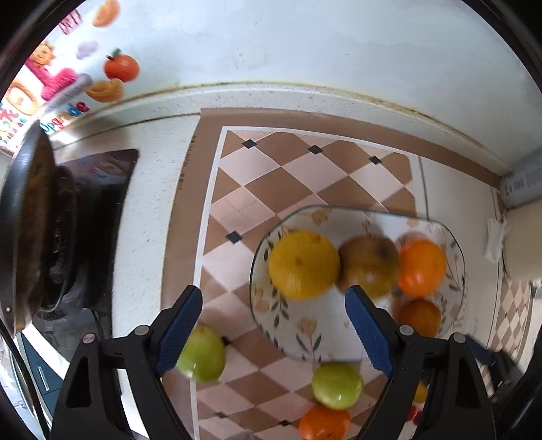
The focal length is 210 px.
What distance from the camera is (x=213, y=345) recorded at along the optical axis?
0.560 feet

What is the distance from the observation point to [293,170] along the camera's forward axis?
0.778 feet

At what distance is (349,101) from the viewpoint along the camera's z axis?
21.6 cm

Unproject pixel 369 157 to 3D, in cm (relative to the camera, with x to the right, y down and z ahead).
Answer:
(12.6, -9.6, 24.0)

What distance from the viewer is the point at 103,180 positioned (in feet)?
0.790

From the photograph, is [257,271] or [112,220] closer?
[257,271]

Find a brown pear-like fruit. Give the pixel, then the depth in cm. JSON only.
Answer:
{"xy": [369, 265], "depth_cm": 15.0}

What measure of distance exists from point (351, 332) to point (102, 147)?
0.474 m

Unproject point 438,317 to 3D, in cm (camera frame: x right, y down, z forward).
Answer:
(17.1, 9.1, 14.9)

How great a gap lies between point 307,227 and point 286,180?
0.065 metres

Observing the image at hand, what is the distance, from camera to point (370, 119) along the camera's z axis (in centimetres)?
23.8

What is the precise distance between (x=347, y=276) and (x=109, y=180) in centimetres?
34.2

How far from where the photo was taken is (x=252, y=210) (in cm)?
22.9

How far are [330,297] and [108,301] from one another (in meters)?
0.289

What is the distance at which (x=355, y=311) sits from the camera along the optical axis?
0.321 ft

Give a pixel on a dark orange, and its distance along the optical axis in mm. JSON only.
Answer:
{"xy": [419, 315], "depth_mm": 158}

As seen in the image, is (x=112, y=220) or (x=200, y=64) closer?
(x=200, y=64)

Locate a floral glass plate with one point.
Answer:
(315, 338)

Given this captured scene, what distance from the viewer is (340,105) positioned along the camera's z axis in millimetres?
225

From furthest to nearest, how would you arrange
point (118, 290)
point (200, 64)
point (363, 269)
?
point (118, 290) > point (200, 64) > point (363, 269)

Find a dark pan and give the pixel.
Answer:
(24, 230)
